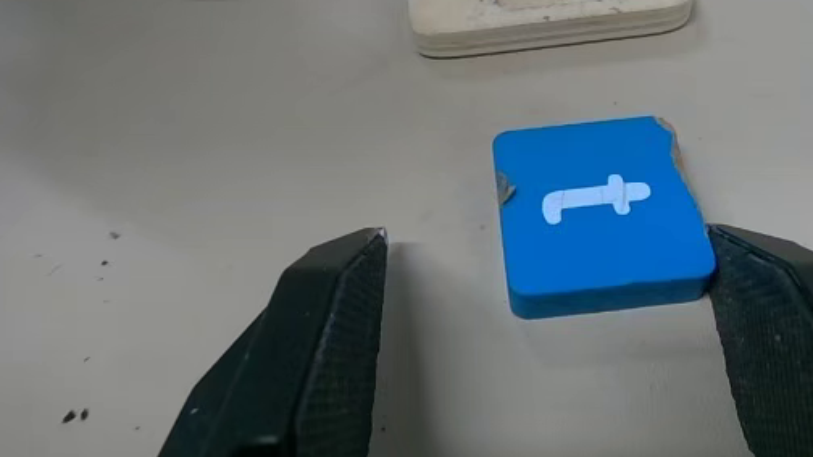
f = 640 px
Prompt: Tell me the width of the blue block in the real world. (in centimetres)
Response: 3.0

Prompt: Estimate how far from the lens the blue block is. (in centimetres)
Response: 9.7

